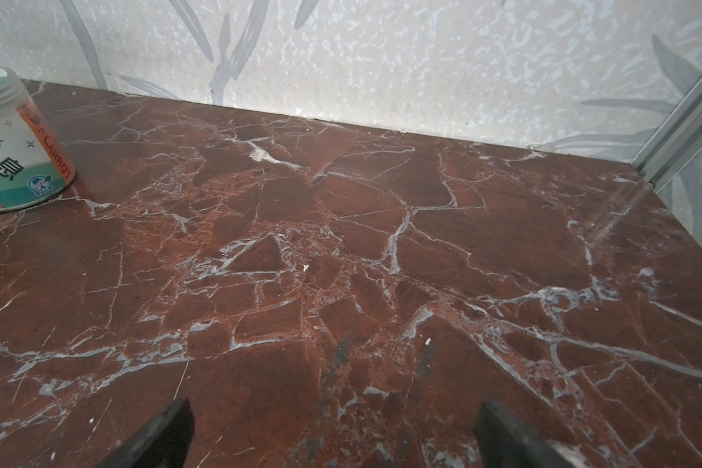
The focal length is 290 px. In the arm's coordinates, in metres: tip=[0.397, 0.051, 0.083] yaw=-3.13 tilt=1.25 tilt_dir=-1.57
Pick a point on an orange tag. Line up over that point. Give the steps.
Orange tag: at (28, 111)
Where the gripper would land: (322, 465)
Offset right in the image ≈ -0.250 m
Offset up in the image ≈ 0.218 m
Image right, in the arm's axes = (cos(yaw), sin(yaw)) = (cos(-3.13), sin(-3.13)) = (-1.000, -0.012)
Image up, in the arm's axes = (-sin(yaw), cos(yaw)) = (0.012, -1.000)
Move = offset right × image right + offset up × image up = -0.250 × (-1.000, -0.012) + 0.218 × (0.012, -1.000) = (0.253, -0.215) m
New position = tip + move = (0.397, 0.051) + (0.253, -0.215) = (0.650, -0.164) m
Distance to move = √(0.253² + (-0.215)²) = 0.332 m
Lined up to begin with (within 0.02 m)? 0.332 ≥ 0.02, so no
